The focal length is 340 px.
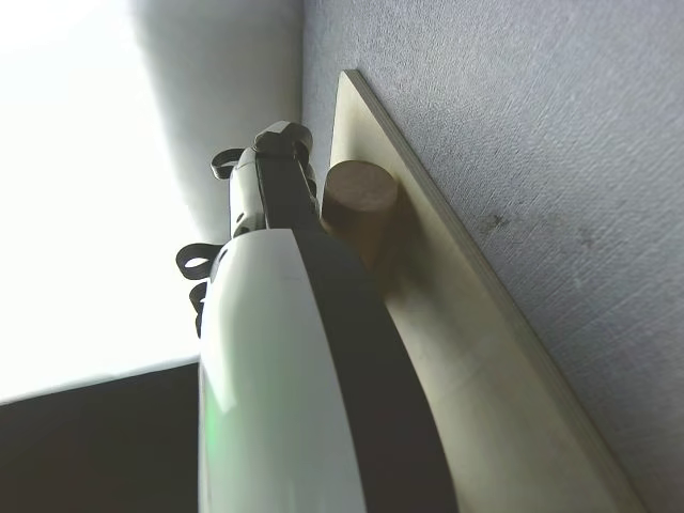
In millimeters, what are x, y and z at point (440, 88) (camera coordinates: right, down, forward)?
(27, -62, 105)

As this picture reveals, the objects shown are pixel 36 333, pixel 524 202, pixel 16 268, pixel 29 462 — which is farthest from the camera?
pixel 29 462

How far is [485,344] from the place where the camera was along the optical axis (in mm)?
103

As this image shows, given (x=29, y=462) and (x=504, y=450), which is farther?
(x=29, y=462)

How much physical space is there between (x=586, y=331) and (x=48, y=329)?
1.705 feet

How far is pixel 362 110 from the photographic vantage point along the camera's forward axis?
0.478 feet

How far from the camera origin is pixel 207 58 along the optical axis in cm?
21.7

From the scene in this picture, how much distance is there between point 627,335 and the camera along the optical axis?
68 mm

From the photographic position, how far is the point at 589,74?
0.209 ft

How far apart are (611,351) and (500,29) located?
0.263ft

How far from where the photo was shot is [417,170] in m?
0.121

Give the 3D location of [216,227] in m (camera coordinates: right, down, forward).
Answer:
(-0.135, -0.056, 0.327)

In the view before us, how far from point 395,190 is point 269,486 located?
10.3 cm

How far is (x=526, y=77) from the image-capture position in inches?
3.01

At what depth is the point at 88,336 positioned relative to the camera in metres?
0.410

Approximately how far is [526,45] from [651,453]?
94 mm

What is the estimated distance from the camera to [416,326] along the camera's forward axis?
0.142m

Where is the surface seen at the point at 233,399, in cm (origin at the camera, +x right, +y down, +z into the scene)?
(-2.1, 2.0, 5.8)

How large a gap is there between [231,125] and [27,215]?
194 mm

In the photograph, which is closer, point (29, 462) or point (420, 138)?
point (420, 138)

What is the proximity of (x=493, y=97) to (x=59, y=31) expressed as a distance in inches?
10.22

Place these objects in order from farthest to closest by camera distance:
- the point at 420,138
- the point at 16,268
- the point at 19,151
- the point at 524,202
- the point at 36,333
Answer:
the point at 36,333 > the point at 16,268 > the point at 19,151 > the point at 420,138 > the point at 524,202

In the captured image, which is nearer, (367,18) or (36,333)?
(367,18)
